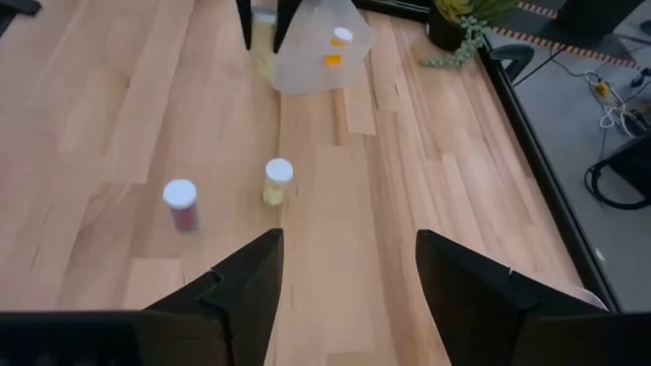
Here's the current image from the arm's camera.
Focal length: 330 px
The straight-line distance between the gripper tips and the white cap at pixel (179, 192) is 217 mm.
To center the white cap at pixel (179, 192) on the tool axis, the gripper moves 133 mm left and 49 mm down.
